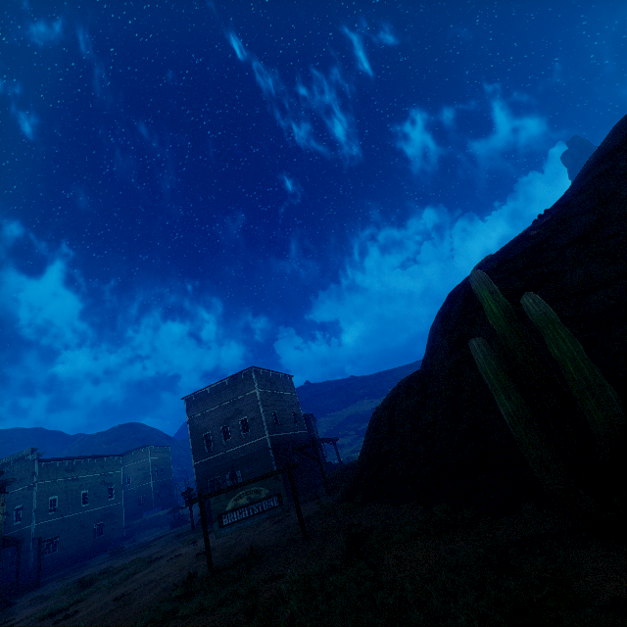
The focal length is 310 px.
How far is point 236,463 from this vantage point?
26.6 metres

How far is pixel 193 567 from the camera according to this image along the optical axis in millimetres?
11461

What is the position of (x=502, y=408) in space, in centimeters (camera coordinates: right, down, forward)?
(286, 143, 476)

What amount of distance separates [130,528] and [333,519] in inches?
2058

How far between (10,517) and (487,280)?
50.4 m

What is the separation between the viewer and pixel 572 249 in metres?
9.00

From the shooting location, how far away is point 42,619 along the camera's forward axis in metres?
11.3

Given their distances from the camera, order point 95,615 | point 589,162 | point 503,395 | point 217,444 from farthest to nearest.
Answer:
point 217,444 → point 589,162 → point 95,615 → point 503,395

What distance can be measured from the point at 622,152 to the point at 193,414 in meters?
32.8

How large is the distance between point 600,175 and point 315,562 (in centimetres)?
1520

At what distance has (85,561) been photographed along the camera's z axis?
33.8 m

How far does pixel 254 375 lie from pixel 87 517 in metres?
30.9

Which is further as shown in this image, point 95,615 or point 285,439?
point 285,439

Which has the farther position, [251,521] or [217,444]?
[217,444]

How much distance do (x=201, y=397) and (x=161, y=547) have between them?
37.9 ft

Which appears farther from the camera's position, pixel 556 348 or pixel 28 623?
pixel 28 623

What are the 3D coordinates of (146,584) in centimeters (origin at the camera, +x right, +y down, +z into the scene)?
(-611, 992, 1148)

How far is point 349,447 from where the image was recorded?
7994 cm

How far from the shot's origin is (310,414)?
38.0 meters

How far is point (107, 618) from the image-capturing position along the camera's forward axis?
875 cm

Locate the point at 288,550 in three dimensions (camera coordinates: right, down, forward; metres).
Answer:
(-0.74, 7.05, 9.34)

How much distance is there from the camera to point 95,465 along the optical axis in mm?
41594

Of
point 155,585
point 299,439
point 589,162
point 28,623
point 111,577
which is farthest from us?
point 299,439
